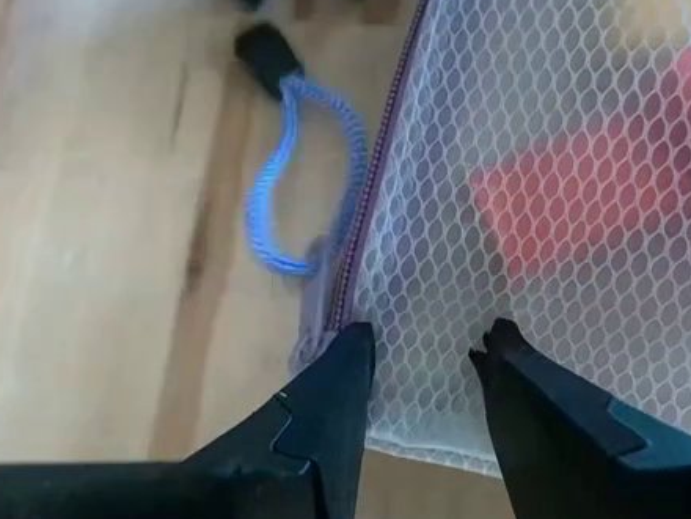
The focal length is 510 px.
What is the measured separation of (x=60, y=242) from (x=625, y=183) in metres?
0.12

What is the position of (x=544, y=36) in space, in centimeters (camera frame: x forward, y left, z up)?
(12.2, -4.9, 5.4)

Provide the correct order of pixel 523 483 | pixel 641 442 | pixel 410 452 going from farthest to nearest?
pixel 410 452
pixel 523 483
pixel 641 442

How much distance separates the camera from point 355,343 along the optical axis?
3.78 inches

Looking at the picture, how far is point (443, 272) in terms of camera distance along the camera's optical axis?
11.8 cm

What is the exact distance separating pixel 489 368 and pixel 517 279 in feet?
0.09

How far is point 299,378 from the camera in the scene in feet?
0.27

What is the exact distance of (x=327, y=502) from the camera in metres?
0.06

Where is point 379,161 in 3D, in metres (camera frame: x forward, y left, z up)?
(0.117, -0.008, 0.022)

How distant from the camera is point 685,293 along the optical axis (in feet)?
0.35

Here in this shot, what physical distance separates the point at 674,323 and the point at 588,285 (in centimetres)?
2.0

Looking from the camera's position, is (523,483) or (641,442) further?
(523,483)

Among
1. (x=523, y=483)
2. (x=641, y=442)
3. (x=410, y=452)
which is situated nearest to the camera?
(x=641, y=442)

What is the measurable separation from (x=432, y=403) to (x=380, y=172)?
53 millimetres

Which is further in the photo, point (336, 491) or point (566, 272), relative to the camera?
point (566, 272)

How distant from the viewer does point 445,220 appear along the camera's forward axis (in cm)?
12.0

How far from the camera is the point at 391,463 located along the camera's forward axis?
0.10 m

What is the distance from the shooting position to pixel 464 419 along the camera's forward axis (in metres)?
0.11

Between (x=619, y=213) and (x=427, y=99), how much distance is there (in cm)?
5.2

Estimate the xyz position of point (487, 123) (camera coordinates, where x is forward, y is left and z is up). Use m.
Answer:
(0.123, -0.035, 0.033)

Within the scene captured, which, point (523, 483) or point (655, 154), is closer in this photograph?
point (523, 483)

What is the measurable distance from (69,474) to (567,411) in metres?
0.06

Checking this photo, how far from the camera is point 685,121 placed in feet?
0.37
